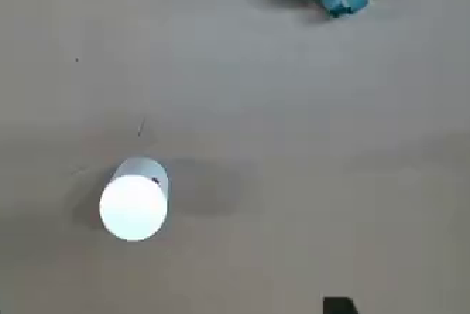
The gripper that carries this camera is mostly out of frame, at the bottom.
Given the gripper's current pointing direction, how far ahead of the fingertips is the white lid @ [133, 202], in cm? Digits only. 31.2
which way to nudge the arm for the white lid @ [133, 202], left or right left
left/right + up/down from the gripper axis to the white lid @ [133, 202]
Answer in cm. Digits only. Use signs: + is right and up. -4.7, -6.2
